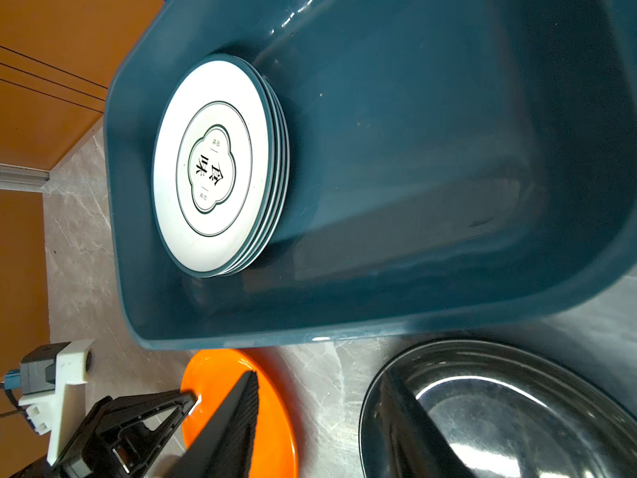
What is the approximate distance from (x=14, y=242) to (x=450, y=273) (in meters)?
0.87

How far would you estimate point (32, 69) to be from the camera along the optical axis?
377 mm

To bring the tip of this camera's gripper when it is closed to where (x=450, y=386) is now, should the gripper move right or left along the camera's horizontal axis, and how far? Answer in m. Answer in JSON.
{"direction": "right", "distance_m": 0.078}

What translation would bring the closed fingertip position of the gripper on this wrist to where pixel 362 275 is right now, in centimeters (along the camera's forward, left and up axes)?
(9.8, -3.2, 2.4)

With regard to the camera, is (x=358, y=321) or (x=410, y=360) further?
(x=410, y=360)

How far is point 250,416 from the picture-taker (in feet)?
0.28

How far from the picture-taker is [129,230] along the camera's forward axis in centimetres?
26.9

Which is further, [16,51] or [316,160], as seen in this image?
[16,51]

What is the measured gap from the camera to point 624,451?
118 mm

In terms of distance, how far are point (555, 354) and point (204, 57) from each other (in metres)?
0.34

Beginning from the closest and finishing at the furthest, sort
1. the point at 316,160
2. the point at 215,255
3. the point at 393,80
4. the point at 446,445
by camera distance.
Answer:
the point at 446,445, the point at 393,80, the point at 316,160, the point at 215,255

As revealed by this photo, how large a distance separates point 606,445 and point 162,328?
295mm

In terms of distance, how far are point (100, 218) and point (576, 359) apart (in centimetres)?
59.7

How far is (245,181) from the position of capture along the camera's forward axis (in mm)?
222

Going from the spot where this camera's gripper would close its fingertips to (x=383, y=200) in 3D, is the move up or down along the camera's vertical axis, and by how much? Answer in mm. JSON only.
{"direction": "up", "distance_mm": 73}

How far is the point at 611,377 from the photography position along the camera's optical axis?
0.432 feet

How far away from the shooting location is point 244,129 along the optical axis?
0.732ft

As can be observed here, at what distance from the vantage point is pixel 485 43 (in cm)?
15.1

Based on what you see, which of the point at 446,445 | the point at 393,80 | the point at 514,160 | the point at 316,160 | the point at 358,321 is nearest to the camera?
the point at 446,445

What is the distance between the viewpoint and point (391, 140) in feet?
0.60

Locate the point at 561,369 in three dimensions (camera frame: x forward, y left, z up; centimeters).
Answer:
(12.6, -11.4, -5.7)

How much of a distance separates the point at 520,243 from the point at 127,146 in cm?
35.2

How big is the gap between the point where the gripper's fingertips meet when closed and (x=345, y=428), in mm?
146

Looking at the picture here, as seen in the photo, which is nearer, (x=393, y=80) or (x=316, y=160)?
(x=393, y=80)

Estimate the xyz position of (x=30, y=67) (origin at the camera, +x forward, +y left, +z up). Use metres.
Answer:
(0.373, 0.407, 0.228)

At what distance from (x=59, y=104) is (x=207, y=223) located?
43.7 centimetres

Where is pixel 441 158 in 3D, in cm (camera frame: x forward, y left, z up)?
(16.6, -7.7, 4.7)
